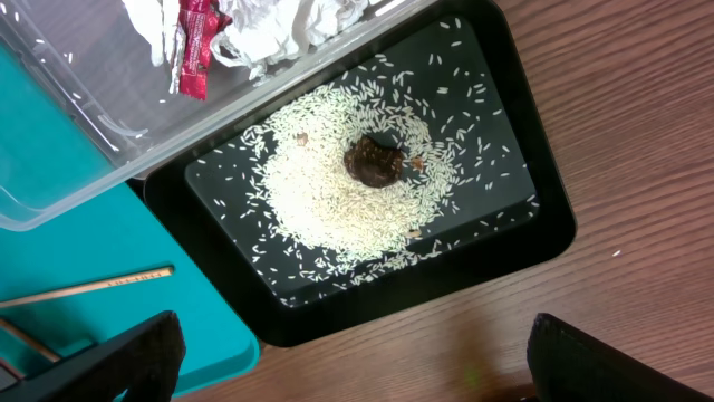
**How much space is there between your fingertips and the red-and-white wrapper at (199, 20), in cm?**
roughly 20.8 cm

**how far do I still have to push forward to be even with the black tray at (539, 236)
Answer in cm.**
roughly 16.9 cm

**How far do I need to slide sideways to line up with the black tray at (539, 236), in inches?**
right 5.6 in

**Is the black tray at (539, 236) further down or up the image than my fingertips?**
up

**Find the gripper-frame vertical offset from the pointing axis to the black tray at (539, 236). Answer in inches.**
down 2.7 in

